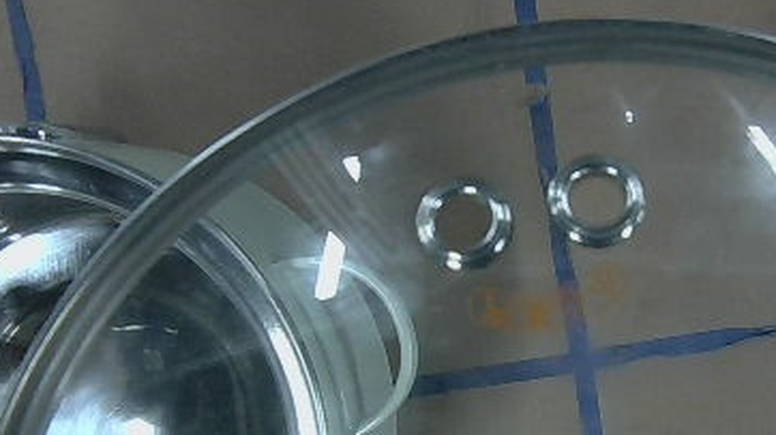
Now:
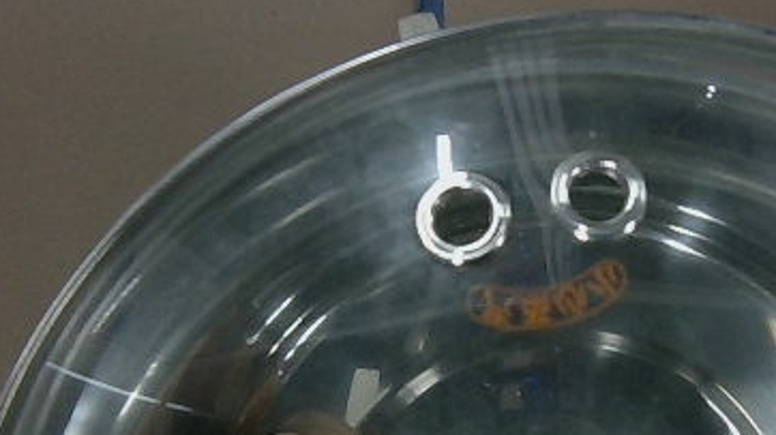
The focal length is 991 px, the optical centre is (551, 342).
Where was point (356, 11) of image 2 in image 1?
out of view
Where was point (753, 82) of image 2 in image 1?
[45, 140]
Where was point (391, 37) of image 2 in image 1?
[11, 105]
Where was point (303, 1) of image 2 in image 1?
out of view
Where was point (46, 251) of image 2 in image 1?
out of view
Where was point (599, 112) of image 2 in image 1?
out of view
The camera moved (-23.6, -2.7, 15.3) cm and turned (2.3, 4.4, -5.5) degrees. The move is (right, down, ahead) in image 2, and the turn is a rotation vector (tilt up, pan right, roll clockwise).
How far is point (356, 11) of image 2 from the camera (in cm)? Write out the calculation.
Match in image 1: out of view, so can't triangulate
Estimated depth ≈ 30.8 cm
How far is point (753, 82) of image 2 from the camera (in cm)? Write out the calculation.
Match in image 1: (45, 140)
Lens distortion: small
Corrected for the turn = (45, 140) rotated by (-2.3, -4.4, 5.5) degrees = (-29, 121)
Parallax in x = -29 - 753 = -782 px
Pixels from centre = -29 - 551 = -580 px
Depth = (focal length × move right - pixels from centre × move ahead) / parallax = (991 × (-23.6) - (-580) × 15.3) / (-782) = (-23387.6 - (-8874)) / (-782) = -14513.6 / (-782) = 18.6 cm
